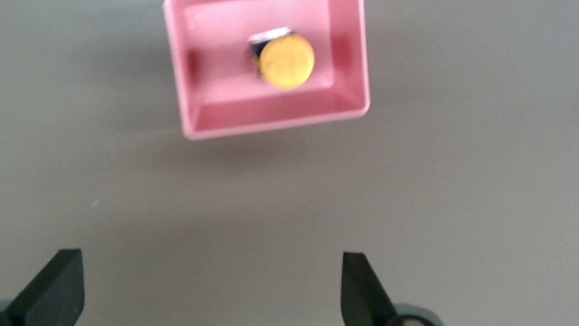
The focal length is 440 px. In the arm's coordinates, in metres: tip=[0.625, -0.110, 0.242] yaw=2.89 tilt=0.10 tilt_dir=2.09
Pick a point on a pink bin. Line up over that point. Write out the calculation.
Pink bin: at (226, 100)
Going straight down, the gripper lands at: (212, 135)
Error right in the image ~ 0.013 m
Error up in the image ~ 0.017 m
Image right, in the arm's axes = (cos(yaw), sin(yaw)) = (cos(2.89), sin(2.89)) = (-0.969, 0.249)
Image up, in the arm's axes = (-sin(yaw), cos(yaw)) = (-0.249, -0.969)
Move = error right * image right + error up * image up = 0.013 * (-0.969, 0.249) + 0.017 * (-0.249, -0.969) = (-0.017, -0.013) m
Goal = tip + move = (0.625, -0.110) + (-0.017, -0.013) = (0.608, -0.123) m
Length of the move = sqrt((-0.017)**2 + (-0.013)**2) = 0.021 m
Already lined up (within 0.02 m)? 0.021 >= 0.02, so no
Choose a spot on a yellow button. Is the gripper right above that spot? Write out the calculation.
Yellow button: at (286, 56)
Going straight down, the gripper lands at: (212, 135)
Error right in the image ~ 0.054 m
Error up in the image ~ 0.062 m
Image right, in the arm's axes = (cos(yaw), sin(yaw)) = (cos(2.89), sin(2.89)) = (-0.969, 0.249)
Image up, in the arm's axes = (-sin(yaw), cos(yaw)) = (-0.249, -0.969)
Move = error right * image right + error up * image up = 0.054 * (-0.969, 0.249) + 0.062 * (-0.249, -0.969) = (-0.068, -0.047) m
Goal = tip + move = (0.625, -0.110) + (-0.068, -0.047) = (0.557, -0.157) m
Length of the move = sqrt((-0.068)**2 + (-0.047)**2) = 0.083 m
Lined up (within 0.02 m)? 0.083 >= 0.02, so no
